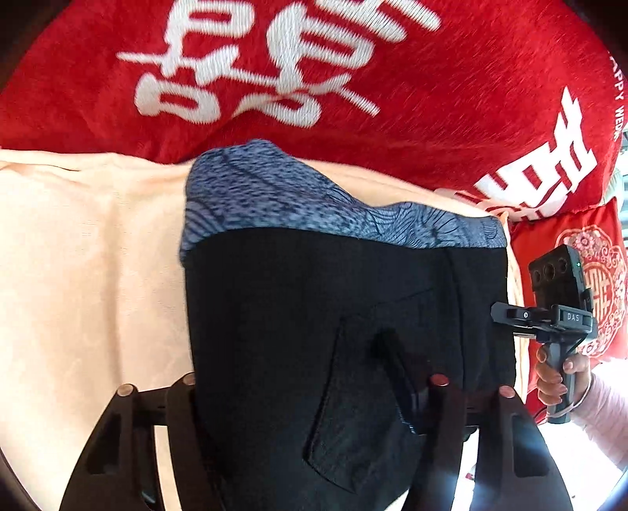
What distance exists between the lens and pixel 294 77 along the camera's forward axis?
114 mm

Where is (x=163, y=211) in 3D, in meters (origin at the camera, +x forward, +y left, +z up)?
(0.157, 0.117, 0.043)

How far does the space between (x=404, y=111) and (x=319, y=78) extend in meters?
0.071

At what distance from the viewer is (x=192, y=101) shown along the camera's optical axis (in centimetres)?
11.4

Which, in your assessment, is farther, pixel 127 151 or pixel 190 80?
pixel 127 151

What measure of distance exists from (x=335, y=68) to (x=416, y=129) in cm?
9.0

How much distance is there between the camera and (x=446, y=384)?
7.1 centimetres

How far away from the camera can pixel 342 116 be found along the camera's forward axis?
15.2cm

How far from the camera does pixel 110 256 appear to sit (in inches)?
5.32

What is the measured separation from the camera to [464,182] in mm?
241

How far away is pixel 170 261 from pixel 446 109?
243 mm

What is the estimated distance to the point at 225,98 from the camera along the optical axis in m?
0.118

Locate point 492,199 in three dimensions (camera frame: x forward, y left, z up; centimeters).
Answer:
(27.0, -25.8, 9.8)

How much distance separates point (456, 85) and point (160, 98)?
209 mm

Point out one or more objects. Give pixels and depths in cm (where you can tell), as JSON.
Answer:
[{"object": "red blanket", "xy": [432, 98], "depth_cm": 13.2}, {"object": "hanging pants", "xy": [314, 295]}]

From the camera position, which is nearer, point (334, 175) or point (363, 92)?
point (363, 92)

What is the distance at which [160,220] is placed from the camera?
0.510 ft

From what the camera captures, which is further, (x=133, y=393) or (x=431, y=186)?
(x=431, y=186)
